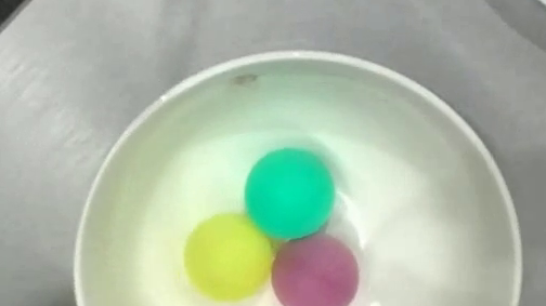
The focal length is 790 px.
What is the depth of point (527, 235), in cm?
38.0
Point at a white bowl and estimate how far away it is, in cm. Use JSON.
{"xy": [443, 181], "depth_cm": 33.0}
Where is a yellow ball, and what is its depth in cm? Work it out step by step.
Pixel: (228, 257)
Opposite edges: (194, 228), (259, 290)
Size in the image = √((259 − 194)² + (290 − 228)²) = 90 px
Real size ≈ 4.0 cm
Depth = focal length × real size ÷ size in the image = 790 × 4.0 ÷ 90 = 35.1 cm
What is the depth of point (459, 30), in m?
0.358
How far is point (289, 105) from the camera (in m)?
0.332
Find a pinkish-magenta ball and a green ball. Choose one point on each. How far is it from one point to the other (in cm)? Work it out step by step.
Pinkish-magenta ball: pixel (315, 277), depth ≈ 34.3 cm
Green ball: pixel (289, 194), depth ≈ 32.9 cm
Gap across the image ≈ 3.7 cm
Depth gap = 34.3 − 32.9 = 1.4 cm
Distance = √(gap across the image² + depth gap²) = √(3.7² + 1.4²) = 4.0 cm
